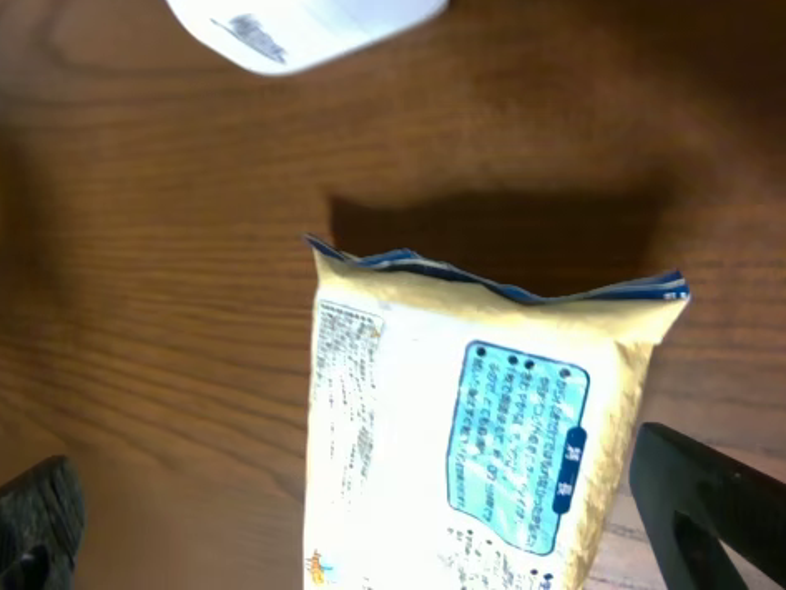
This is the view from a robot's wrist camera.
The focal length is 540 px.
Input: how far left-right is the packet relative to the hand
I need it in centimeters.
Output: Right: 3.9 cm.
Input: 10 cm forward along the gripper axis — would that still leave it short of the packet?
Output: No.
